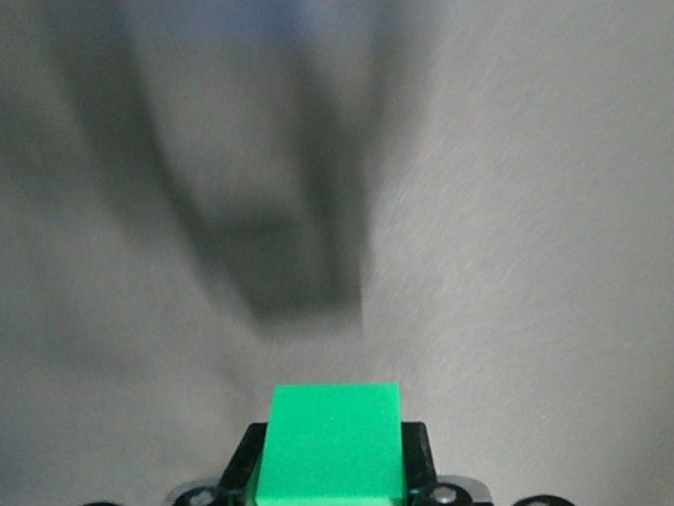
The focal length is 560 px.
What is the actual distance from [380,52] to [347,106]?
0.052ft

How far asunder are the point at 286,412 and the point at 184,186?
0.221 feet

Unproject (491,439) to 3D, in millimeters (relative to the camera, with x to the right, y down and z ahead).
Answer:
(68, 81, 235)

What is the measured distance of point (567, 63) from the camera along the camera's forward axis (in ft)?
0.459

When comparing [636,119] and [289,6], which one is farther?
[636,119]

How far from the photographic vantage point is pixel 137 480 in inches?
9.30

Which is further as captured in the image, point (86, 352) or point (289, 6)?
point (86, 352)

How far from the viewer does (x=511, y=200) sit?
0.164 metres

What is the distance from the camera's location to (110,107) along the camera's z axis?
143mm

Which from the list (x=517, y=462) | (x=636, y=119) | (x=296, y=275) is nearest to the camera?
(x=636, y=119)

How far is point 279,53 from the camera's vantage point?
0.136 metres

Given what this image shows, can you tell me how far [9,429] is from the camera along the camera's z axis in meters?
0.212

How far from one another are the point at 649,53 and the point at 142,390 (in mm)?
194

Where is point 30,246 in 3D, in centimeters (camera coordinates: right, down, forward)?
(-8.8, -0.2, 16.5)

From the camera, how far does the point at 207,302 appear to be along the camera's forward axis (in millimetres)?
181

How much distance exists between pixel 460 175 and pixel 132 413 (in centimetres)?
14.9

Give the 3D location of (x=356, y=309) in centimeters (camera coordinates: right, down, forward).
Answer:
(0.7, 1.9, 18.7)

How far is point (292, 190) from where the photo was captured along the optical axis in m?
0.159

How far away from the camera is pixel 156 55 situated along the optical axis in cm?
13.5

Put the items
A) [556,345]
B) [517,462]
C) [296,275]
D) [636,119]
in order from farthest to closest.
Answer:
[517,462] → [556,345] → [296,275] → [636,119]

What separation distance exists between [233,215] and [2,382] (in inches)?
4.25

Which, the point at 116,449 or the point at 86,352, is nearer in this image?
the point at 86,352

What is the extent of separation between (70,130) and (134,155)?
1.6cm
